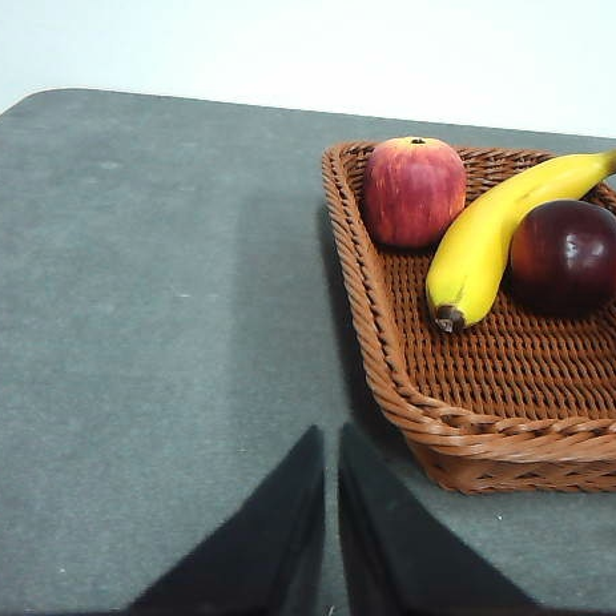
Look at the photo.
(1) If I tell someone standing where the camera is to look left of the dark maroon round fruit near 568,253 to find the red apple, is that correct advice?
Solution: yes
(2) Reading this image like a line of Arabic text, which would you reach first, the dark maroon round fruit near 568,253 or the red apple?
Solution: the dark maroon round fruit
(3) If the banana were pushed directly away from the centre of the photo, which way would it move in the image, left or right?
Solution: right
